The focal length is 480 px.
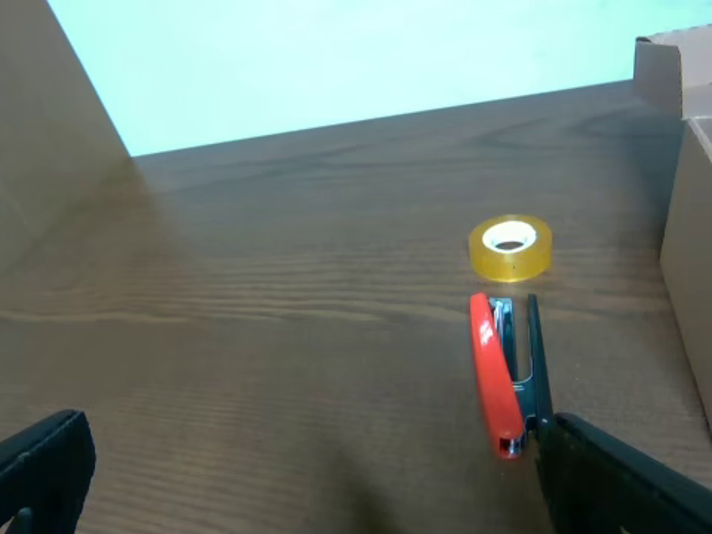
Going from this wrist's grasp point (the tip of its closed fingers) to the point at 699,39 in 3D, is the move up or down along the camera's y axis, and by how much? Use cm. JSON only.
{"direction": "up", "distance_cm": 15.8}

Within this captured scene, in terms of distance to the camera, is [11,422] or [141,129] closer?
[11,422]

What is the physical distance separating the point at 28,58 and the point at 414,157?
1.607 feet

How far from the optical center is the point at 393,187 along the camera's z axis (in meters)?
0.474

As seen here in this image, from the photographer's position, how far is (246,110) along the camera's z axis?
64.2 centimetres

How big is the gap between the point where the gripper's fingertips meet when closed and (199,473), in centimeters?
21.3

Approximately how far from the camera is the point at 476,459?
0.817ft

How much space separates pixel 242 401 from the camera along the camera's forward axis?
1.009 ft

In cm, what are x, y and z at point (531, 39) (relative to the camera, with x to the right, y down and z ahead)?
(18.7, -24.4, 53.1)

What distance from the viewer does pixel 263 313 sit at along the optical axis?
37.0cm

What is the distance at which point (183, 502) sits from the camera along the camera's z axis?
260 mm

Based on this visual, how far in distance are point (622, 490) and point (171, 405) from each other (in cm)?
29.8

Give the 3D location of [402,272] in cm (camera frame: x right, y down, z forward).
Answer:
(3.5, 0.4, 37.4)

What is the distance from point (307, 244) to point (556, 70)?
0.348 m

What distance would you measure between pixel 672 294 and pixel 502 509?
0.540ft

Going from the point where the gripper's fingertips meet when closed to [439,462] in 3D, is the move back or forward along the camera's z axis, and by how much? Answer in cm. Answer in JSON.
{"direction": "forward", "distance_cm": 15.6}

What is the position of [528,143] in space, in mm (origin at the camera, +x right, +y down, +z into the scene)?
(166, -120, 482)

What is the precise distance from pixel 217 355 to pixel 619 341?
25.8 cm

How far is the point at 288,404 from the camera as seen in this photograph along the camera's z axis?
298mm

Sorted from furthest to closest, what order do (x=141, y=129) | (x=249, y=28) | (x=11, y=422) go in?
(x=141, y=129) > (x=249, y=28) > (x=11, y=422)

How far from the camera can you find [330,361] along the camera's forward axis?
1.045ft

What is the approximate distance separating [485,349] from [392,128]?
0.375 m

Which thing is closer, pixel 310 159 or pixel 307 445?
pixel 307 445

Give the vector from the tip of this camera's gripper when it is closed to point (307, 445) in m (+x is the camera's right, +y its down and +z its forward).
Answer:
(-0.018, 0.068, 0.178)

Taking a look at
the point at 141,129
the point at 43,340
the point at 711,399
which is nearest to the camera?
the point at 711,399

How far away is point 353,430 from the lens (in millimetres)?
275

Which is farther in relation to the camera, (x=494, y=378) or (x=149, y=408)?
(x=149, y=408)
